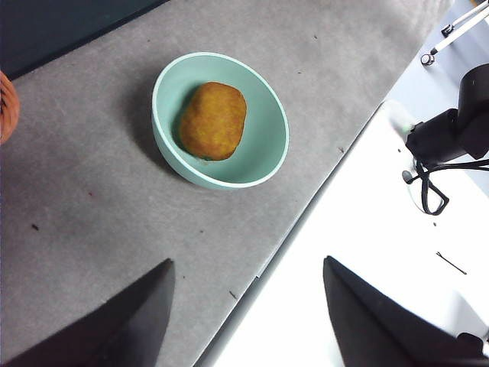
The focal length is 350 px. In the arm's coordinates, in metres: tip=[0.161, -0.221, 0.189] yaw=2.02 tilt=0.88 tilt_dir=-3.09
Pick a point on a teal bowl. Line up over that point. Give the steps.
Teal bowl: at (267, 134)
Going straight down, the gripper lands at: (156, 309)
Offset right in the image ≈ 0.077 m
Offset up in the image ≈ 0.153 m
Image right, in the arm's axes = (cos(yaw), sin(yaw)) = (cos(2.02), sin(2.02)) = (-0.434, 0.901)
Image up, in the arm's axes = (-sin(yaw), cos(yaw)) = (-0.901, -0.434)
Move = offset right × image right + offset up × image up = 0.077 × (-0.434, 0.901) + 0.153 × (-0.901, -0.434) = (-0.171, 0.003) m
Target = tip + move = (0.161, -0.221) + (-0.171, 0.003) = (-0.010, -0.218) m
Distance to move = √((-0.171)² + 0.003²) = 0.171 m
Lined up before the move (within 0.02 m)? 0.171 ≥ 0.02, so no
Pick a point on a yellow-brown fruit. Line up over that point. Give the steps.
Yellow-brown fruit: at (215, 119)
Going straight down, the gripper lands at: (156, 309)
Offset right in the image ≈ 0.020 m
Offset up in the image ≈ 0.143 m
Image right, in the arm's axes = (cos(yaw), sin(yaw)) = (cos(2.02), sin(2.02)) = (-0.434, 0.901)
Image up, in the arm's axes = (-sin(yaw), cos(yaw)) = (-0.901, -0.434)
Move = offset right × image right + offset up × image up = 0.020 × (-0.434, 0.901) + 0.143 × (-0.901, -0.434) = (-0.138, -0.044) m
Target = tip + move = (0.161, -0.221) + (-0.138, -0.044) = (0.023, -0.265) m
Distance to move = √((-0.138)² + (-0.044)²) = 0.145 m
Lined up before the move (within 0.02 m)? 0.145 ≥ 0.02, so no
